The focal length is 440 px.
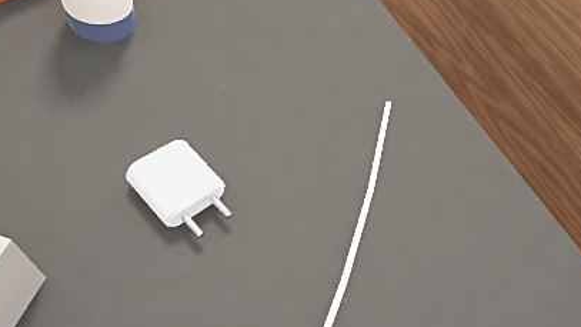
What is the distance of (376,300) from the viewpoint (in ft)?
0.799

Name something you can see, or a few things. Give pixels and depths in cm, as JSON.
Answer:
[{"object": "plug", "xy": [177, 184], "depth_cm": 24.5}]

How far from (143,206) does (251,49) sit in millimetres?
147

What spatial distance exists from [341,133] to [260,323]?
14.1 cm

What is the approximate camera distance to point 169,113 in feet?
0.961

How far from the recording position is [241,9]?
0.360 m

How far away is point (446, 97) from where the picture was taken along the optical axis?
34.5 centimetres

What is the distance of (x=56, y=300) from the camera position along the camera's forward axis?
0.220 m

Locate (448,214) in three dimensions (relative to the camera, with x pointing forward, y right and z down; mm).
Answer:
(284, 105, 34)

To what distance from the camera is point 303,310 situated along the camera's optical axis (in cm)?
23.5

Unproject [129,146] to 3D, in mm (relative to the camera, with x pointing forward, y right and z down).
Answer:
(275, -95, -10)

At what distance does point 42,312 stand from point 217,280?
0.268 ft

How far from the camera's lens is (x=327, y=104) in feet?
1.048

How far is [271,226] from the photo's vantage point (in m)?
0.260
